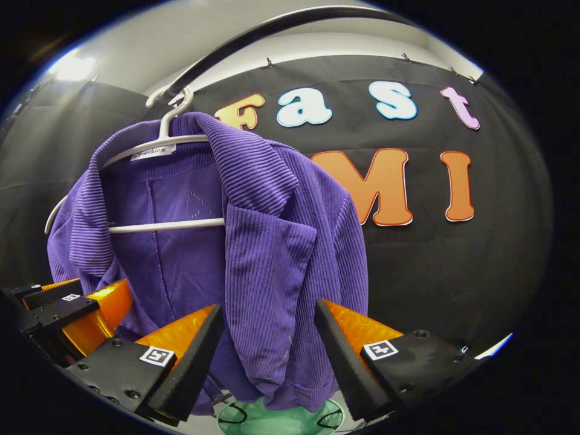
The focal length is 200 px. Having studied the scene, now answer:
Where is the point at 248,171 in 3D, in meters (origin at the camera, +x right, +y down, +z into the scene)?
(-0.037, -0.047, 0.168)

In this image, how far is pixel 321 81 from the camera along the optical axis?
71.9cm

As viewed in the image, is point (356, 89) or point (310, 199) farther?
point (356, 89)

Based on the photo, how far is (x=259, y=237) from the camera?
173 millimetres

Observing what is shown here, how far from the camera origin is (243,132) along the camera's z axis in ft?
0.594

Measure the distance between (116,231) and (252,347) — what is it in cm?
22.0

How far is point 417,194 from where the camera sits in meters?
0.618

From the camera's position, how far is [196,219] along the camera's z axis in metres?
0.187

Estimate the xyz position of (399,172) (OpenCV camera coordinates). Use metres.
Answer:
(0.425, -0.194, 0.638)

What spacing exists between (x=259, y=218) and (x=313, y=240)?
63mm

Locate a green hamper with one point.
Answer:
(280,420)

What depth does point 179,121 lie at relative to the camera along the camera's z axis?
0.573ft

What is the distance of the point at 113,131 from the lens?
617 mm

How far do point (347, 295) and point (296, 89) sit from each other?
998mm

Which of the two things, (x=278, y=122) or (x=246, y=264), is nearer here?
(x=246, y=264)

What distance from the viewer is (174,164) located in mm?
188

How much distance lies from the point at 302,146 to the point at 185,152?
659 millimetres

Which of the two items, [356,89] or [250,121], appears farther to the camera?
[250,121]
